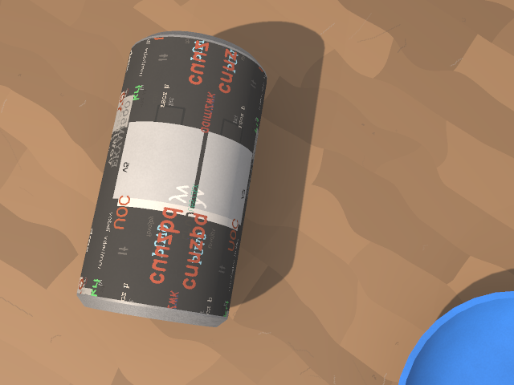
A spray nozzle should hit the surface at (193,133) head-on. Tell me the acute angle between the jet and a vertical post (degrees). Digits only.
15
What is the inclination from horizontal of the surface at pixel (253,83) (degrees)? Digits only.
59
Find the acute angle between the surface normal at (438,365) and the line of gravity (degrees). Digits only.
34
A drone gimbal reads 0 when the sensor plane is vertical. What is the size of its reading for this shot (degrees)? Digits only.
78
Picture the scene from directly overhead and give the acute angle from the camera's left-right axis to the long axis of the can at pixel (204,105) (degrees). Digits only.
81
